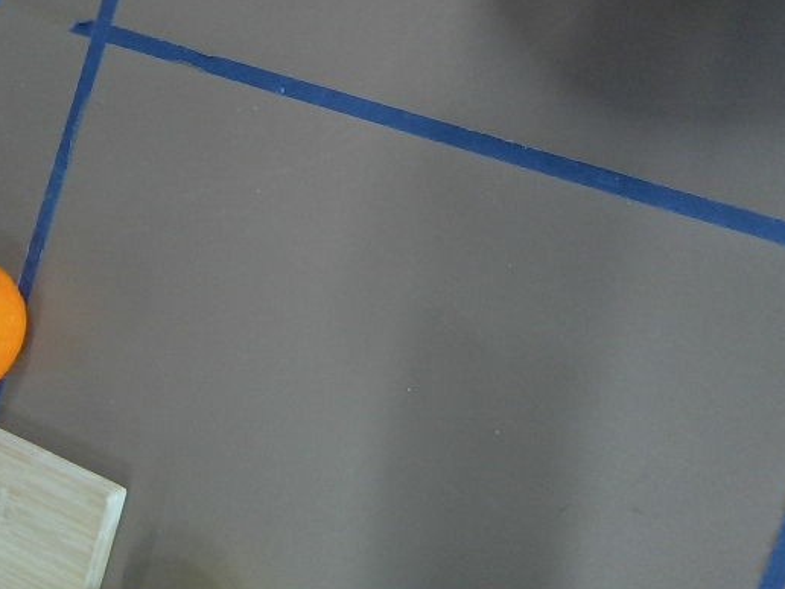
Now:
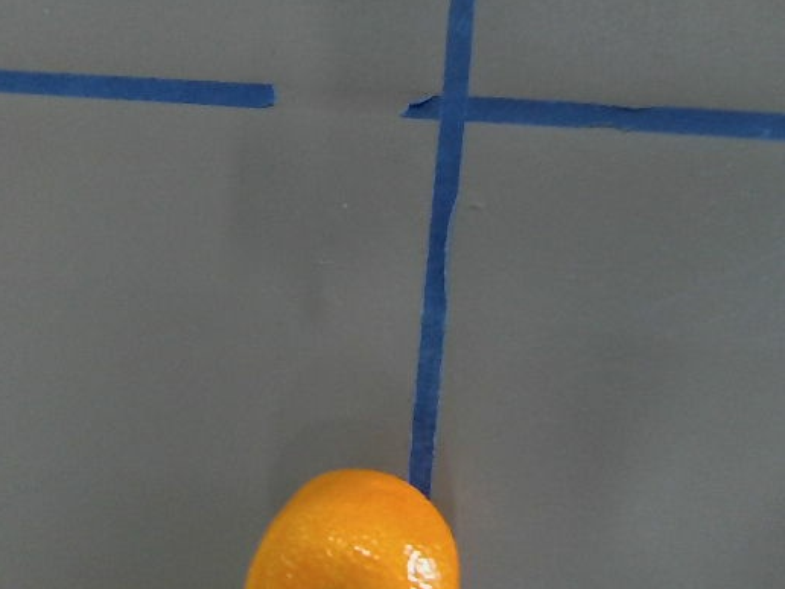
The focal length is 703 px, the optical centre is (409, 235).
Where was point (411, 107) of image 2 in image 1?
[77, 25]
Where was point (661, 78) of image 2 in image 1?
[227, 38]
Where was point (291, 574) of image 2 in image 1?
out of view
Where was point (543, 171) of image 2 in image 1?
[144, 86]
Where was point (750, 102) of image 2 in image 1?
[277, 67]
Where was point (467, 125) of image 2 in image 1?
[107, 45]
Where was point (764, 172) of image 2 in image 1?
[275, 117]
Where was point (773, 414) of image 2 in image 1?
[244, 284]
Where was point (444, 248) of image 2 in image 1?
[74, 127]
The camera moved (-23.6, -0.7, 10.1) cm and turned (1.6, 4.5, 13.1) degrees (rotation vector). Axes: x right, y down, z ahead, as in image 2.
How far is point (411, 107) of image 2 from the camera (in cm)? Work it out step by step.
Match in image 1: (77, 25)
Lens distortion: small
With the camera's turn undone = (77, 25) rotated by (-1.6, -4.5, -13.1) degrees = (-29, 127)
Disparity in x = -29 - 411 = -440 px
Pixels from centre = -29 - 409 = -438 px
Depth = (focal length × move right - pixels from centre × move ahead) / disparity = (703 × (-23.6) - (-438) × 10.1) / (-440) = (-16590.8 - (-4423.8)) / (-440) = -12167 / (-440) = 27.7 cm
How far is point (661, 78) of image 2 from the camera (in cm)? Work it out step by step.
Match in image 1: (227, 38)
Lens distortion: small
With the camera's turn undone = (227, 38) rotated by (-1.6, -4.5, -13.1) degrees = (130, 107)
Disparity in x = 130 - 661 = -531 px
Pixels from centre = 130 - 409 = -279 px
Depth = (focal length × move right - pixels from centre × move ahead) / disparity = (703 × (-23.6) - (-279) × 10.1) / (-531) = (-16590.8 - (-2817.9)) / (-531) = -13772.9 / (-531) = 25.9 cm
